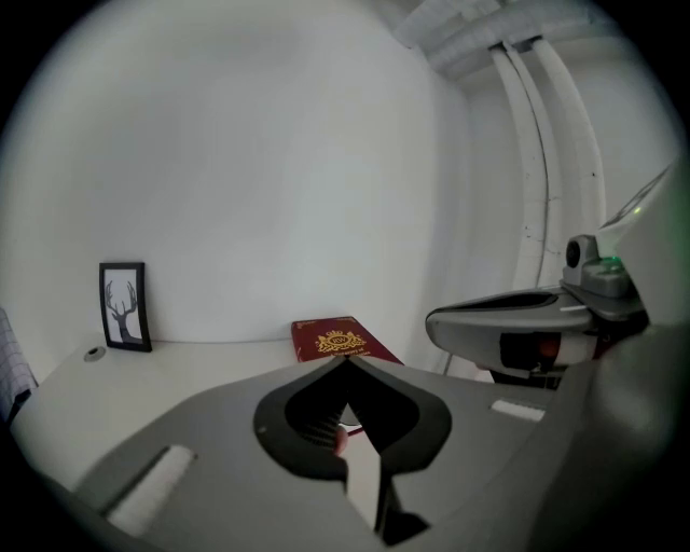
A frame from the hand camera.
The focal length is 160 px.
1. Tell me which of the surface at (386,143) and the surface at (487,317) is more distant from the lens. Reply in plain English.
Of the surface at (386,143) and the surface at (487,317), the one with the larger depth is the surface at (386,143).
2. Is it the surface at (288,276) or the surface at (461,294) that's closer to the camera? Reply in plain English.
Between the surface at (288,276) and the surface at (461,294), the one that comes first in depth is the surface at (288,276).
3. the depth at the surface at (301,212)? Reply in plain English.
The surface at (301,212) lies at roughly 0.358 meters from the camera.
